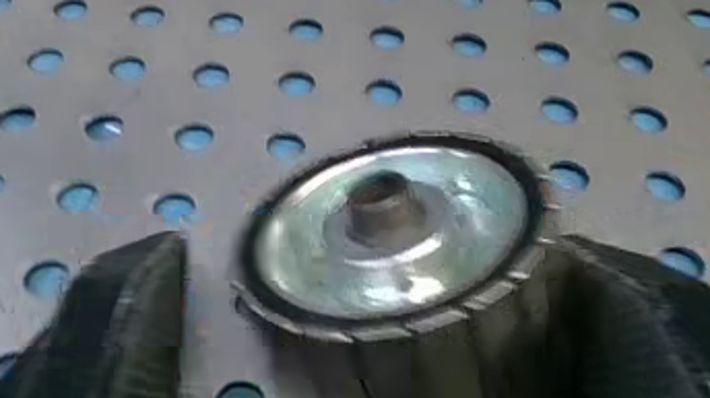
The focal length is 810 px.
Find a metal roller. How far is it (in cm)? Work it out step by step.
Pixel: (395, 264)
Endpoints: (242, 304), (547, 304)
Size in the image = 547 - 242 = 305 px
Real size ≈ 3.3 cm
Depth = focal length · real size / size in the image = 810 · 3.3 / 305 = 8.8 cm
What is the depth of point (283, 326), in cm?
8.3
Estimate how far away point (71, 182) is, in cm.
12.4
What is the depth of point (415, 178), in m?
0.098
